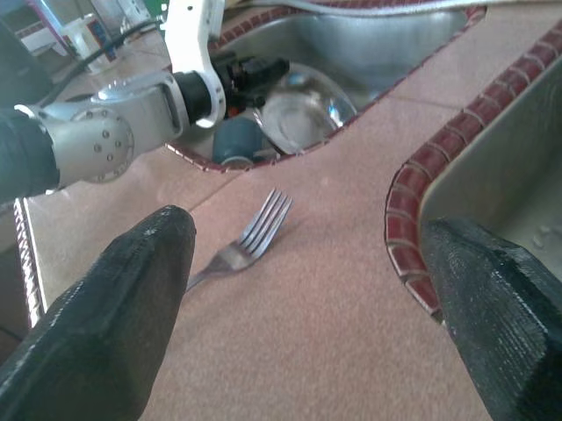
For the surface at (46, 266) and the fork @ (250, 238), whose distance to the camera is larger? Reply in plain English.

The farther one is the surface at (46, 266).

Checking: how far is the surface at (355, 394) from my camera right now, in mm? Reply in plain English.

Close to 130 mm.

From the camera's point of view, how much farther is the surface at (150, 206) than the surface at (156, 260), in mm? Reply in plain English.

The surface at (150, 206) is 204 mm farther back.

Depth estimate for the surface at (508, 60), please. Measure in mm. Reply in plain English.

The depth is 259 mm.

